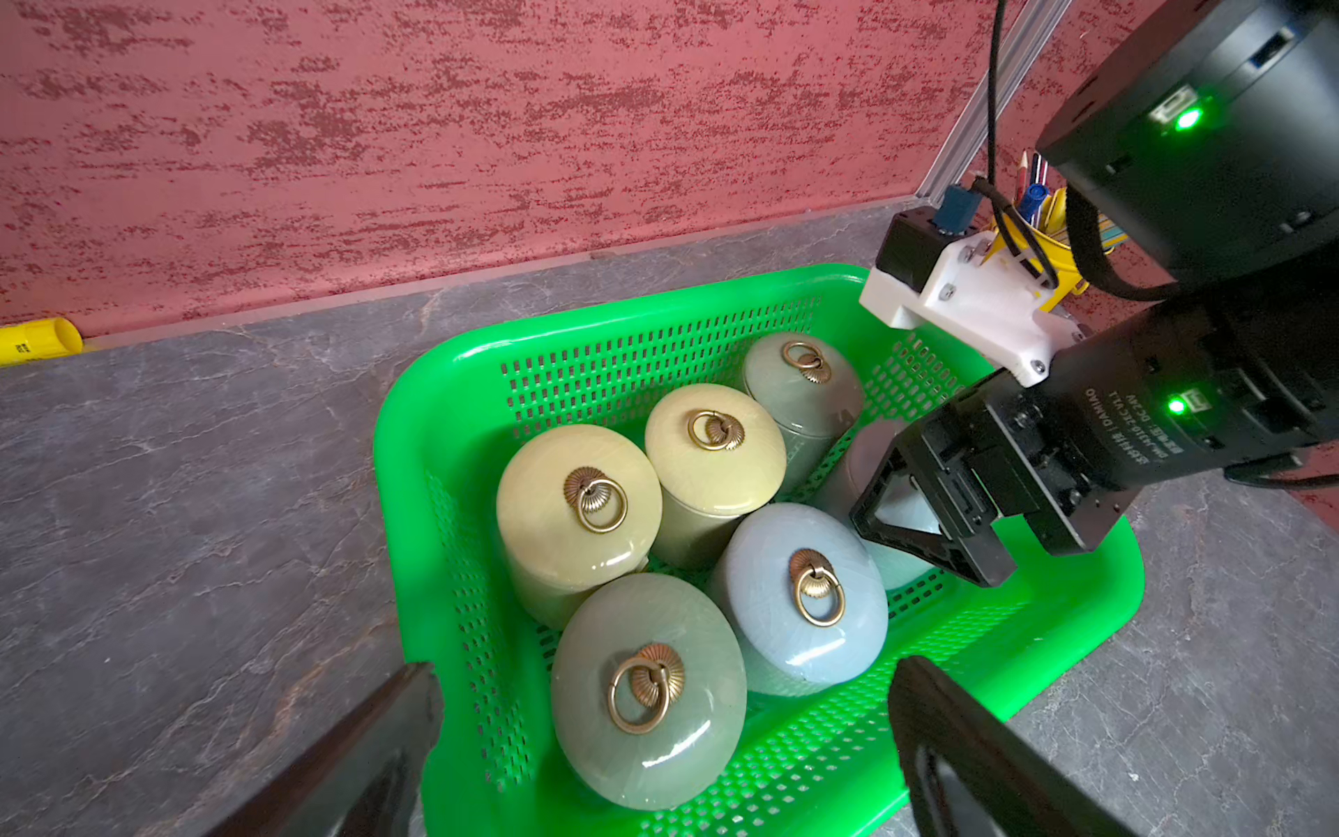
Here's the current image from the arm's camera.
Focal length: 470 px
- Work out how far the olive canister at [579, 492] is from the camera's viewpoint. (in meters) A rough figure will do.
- ~0.22 m
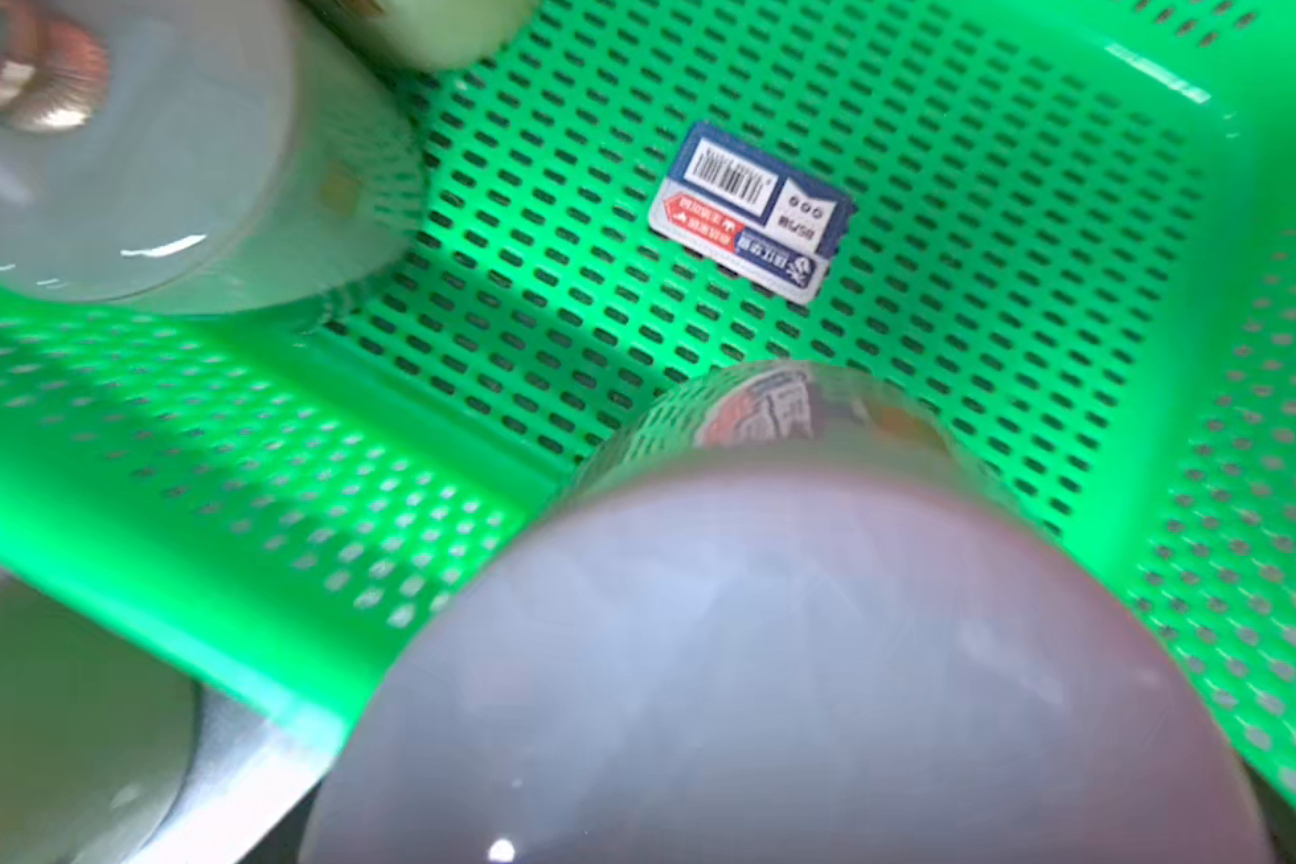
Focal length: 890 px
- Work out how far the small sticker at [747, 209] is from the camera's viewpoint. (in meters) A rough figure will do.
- ~0.27 m
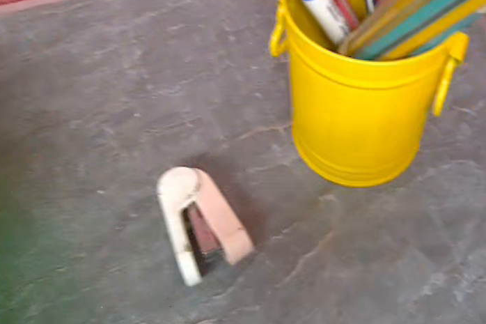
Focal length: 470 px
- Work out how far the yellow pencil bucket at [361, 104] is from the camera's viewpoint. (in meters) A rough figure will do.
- ~0.25 m
